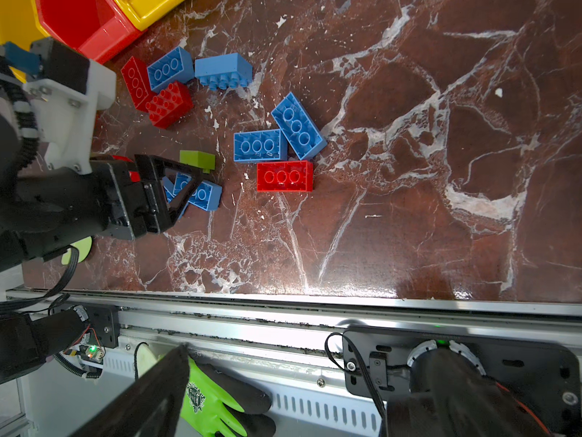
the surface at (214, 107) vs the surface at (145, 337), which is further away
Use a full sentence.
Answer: Depth comparison of the surface at (214, 107) and the surface at (145, 337): the farther is the surface at (145, 337).
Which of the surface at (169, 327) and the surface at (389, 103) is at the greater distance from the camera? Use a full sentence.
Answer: As for the surface at (169, 327) and the surface at (389, 103), the farther away is the surface at (169, 327).
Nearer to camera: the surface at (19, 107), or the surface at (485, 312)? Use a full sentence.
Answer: Of the surface at (485, 312) and the surface at (19, 107), the one nearer the lens is the surface at (19, 107).
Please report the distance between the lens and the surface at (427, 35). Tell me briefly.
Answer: The depth of the surface at (427, 35) is 0.230 metres.
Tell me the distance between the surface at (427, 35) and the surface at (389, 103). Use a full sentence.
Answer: Measured point to point, the surface at (427, 35) and the surface at (389, 103) are 0.064 metres apart.
